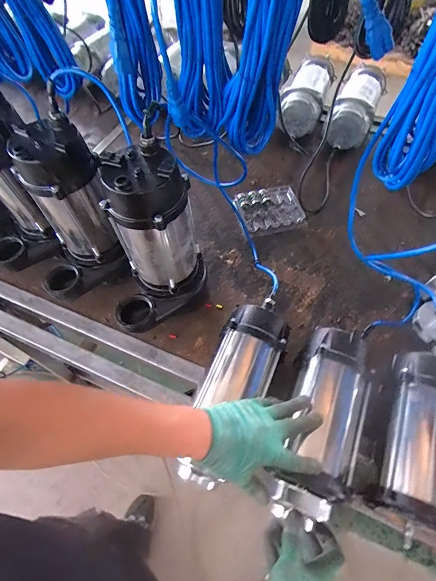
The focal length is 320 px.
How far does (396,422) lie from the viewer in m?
0.51

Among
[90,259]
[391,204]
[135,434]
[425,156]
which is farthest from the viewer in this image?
[391,204]

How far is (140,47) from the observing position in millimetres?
471

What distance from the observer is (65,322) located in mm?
757

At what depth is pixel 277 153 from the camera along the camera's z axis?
0.97 metres

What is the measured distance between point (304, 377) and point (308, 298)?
0.24 meters

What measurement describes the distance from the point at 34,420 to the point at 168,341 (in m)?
0.38

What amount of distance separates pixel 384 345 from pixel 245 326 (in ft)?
1.09

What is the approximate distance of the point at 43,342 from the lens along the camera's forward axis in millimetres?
717

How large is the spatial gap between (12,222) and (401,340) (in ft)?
3.00

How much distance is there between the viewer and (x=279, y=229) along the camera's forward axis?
0.84 m

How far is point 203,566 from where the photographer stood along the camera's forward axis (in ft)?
3.75

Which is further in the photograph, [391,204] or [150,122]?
[391,204]

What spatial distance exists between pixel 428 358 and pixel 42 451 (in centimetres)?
57.7

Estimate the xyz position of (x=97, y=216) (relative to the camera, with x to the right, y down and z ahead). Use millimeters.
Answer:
(-239, -148, 644)

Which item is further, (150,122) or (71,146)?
(71,146)

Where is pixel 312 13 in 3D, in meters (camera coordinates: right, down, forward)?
(0.185, -0.541, 0.633)

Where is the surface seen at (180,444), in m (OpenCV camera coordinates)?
(-0.046, 0.190, 0.400)

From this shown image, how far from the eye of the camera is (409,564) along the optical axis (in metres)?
1.13

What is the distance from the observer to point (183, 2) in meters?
0.40

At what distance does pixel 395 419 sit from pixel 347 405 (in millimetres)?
73

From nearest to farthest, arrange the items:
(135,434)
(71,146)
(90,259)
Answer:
(135,434) → (71,146) → (90,259)
